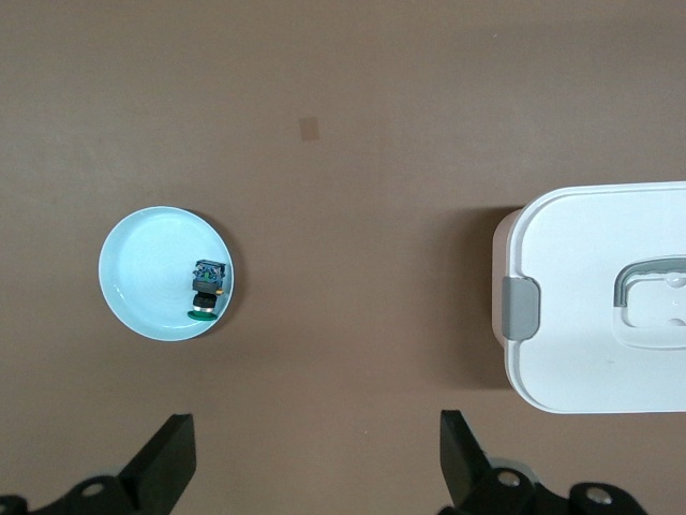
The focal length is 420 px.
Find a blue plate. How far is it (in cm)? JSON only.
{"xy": [145, 269], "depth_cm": 57.8}
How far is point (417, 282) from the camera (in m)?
0.572
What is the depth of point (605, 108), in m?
0.537
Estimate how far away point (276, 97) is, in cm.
54.4
